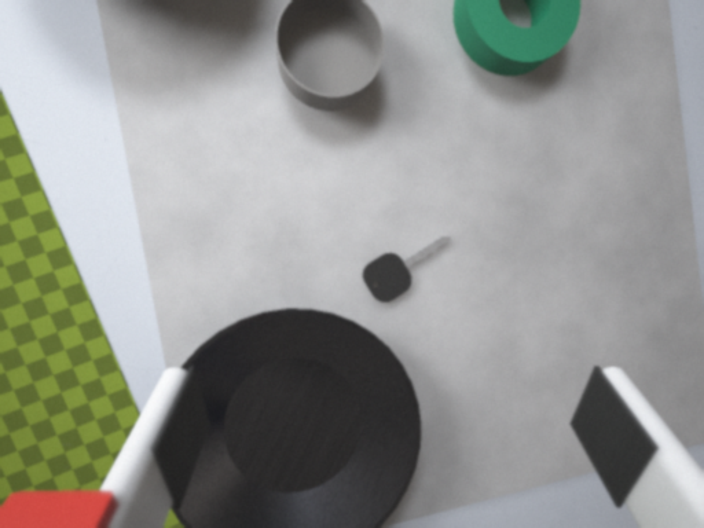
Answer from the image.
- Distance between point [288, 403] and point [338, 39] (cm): 21.0
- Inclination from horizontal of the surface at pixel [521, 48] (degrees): 0
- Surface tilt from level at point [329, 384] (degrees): 0
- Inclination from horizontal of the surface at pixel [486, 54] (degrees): 89
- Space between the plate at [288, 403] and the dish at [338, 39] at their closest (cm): 11.2
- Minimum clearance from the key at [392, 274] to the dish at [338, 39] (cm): 8.8
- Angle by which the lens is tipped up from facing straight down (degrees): 8
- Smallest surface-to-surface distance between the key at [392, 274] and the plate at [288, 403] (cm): 2.4
